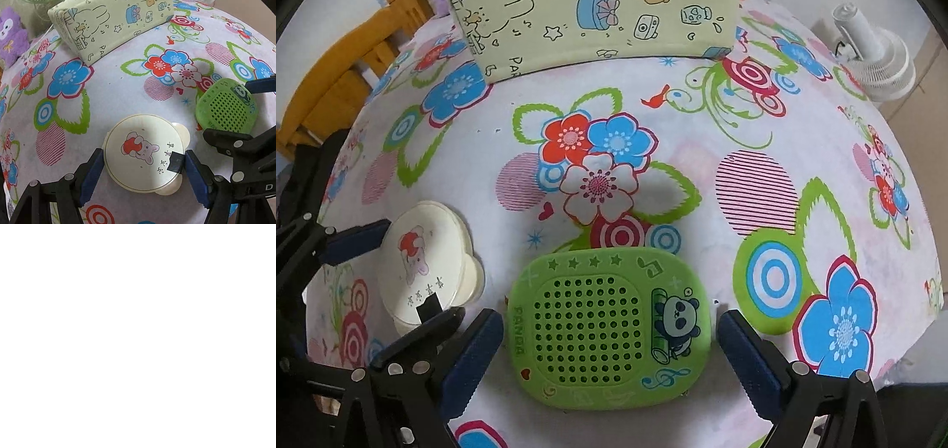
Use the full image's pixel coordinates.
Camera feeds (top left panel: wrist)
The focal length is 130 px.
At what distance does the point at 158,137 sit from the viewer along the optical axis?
11.7cm

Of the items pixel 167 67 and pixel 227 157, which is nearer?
pixel 227 157

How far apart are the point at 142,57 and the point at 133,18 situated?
0.07m

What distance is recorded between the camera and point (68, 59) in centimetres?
21.0

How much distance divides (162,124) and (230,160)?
0.09 meters

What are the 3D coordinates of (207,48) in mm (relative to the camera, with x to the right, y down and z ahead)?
(115, -107, 182)

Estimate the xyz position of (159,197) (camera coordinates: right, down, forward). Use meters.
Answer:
(0.019, 0.079, 0.103)

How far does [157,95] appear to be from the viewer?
151mm

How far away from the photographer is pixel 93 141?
13.5 centimetres

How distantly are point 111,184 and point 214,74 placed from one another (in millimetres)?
186

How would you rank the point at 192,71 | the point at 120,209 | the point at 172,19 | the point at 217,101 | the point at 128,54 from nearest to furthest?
1. the point at 120,209
2. the point at 217,101
3. the point at 192,71
4. the point at 128,54
5. the point at 172,19

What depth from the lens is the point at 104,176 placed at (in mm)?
117

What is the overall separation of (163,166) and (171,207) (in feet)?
0.14

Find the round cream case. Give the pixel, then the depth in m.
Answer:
[145,152], 0.112 m

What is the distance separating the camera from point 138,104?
0.15 m

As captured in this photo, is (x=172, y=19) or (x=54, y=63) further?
(x=172, y=19)

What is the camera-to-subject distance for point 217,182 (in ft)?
0.21

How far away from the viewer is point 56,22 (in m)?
0.15
